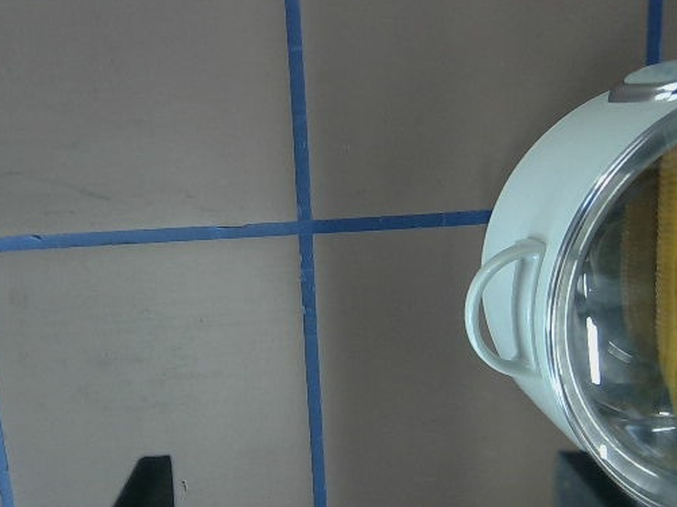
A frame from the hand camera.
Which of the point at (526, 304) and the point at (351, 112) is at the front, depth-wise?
the point at (526, 304)
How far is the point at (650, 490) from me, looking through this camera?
roughly 342 millimetres
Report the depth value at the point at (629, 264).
roughly 410 millimetres
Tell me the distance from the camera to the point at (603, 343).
roughly 413 millimetres
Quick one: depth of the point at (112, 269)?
roughly 436 millimetres
